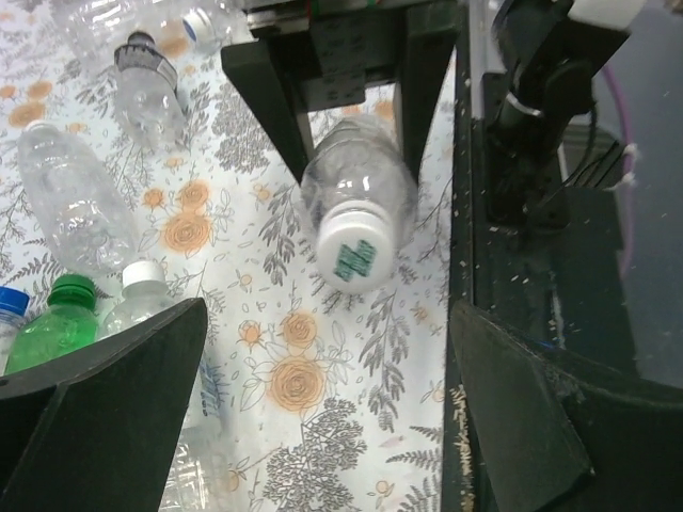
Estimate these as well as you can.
Who's farther from the camera here, point column 157, row 328 or point column 501, row 259?
point column 501, row 259

Who's farther from the camera here, point column 191, row 309 or point column 224, row 22?
point column 224, row 22

Who's farther from the camera here, point column 622, row 155 or point column 546, row 298?
point column 622, row 155

distance camera point column 200, row 350
(Unit: mm)
143

What distance separates point column 200, row 350 from point column 224, row 22 (mm)?
491

